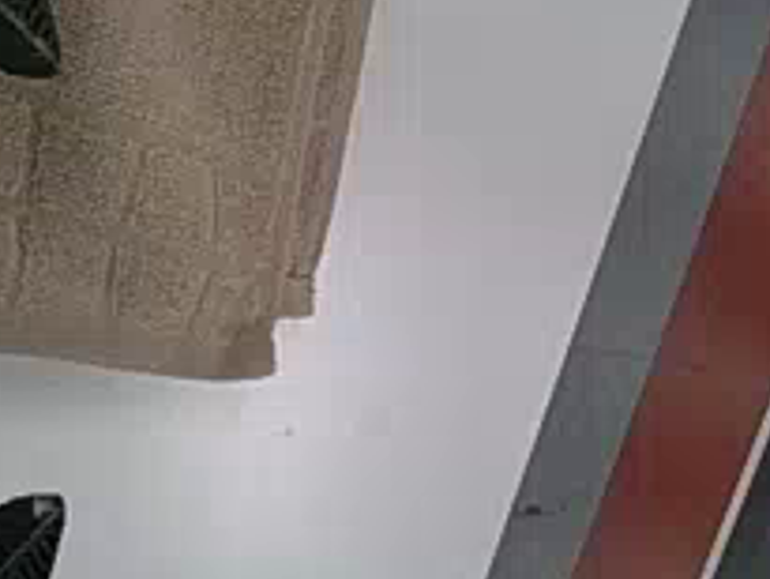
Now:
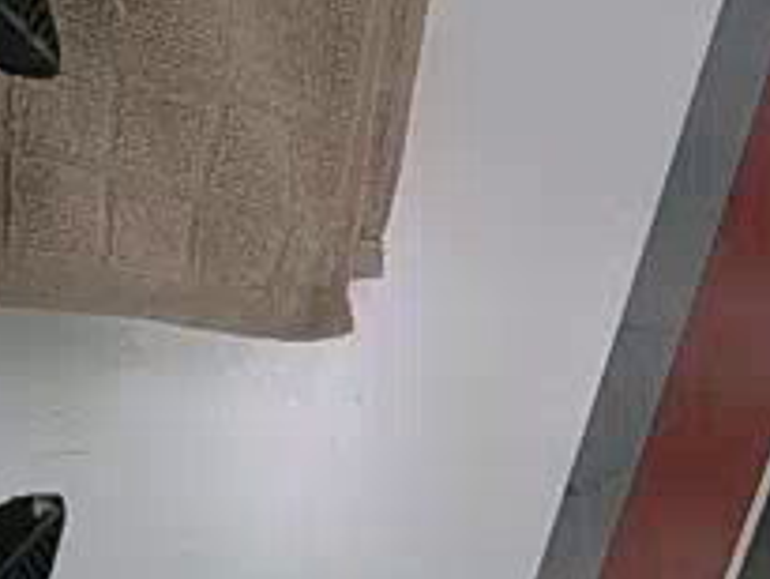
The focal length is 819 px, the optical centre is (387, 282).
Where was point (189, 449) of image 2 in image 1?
[109, 483]
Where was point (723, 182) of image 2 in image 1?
[698, 209]
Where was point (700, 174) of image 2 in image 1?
[675, 201]
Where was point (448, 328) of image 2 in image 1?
[384, 365]
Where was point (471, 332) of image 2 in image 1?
[408, 369]
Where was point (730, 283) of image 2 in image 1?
[703, 310]
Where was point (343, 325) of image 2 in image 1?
[267, 367]
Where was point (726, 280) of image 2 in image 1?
[699, 306]
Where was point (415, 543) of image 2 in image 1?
[346, 578]
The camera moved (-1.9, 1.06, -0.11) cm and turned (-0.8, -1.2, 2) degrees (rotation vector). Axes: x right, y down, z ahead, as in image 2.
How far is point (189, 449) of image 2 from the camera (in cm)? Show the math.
In image 1: (109, 483)
Lens distortion: small
With the camera's turn undone = (109, 483) rotated by (0.8, 1.2, -2) degrees = (136, 479)
Shift in x = 136 − 189 = -53 px
Pixels from centre = 136 − 387 = -251 px
Depth = (focal length × move right − pixels from centre × move ahead) / shift = (819 × (-1.9) − (-251) × (-0.11)) / (-53) = (-1556.1 − 27.61) / (-53) = -1583.71 / (-53) = 29.9 cm
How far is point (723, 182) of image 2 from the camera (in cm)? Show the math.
In image 1: (698, 209)
Lens distortion: small
With the camera's turn undone = (698, 209) rotated by (0.8, 1.2, -2) degrees = (715, 186)
Shift in x = 715 − 723 = -8 px, too small to triangulate
Depth by eye ≈ 201.1 cm
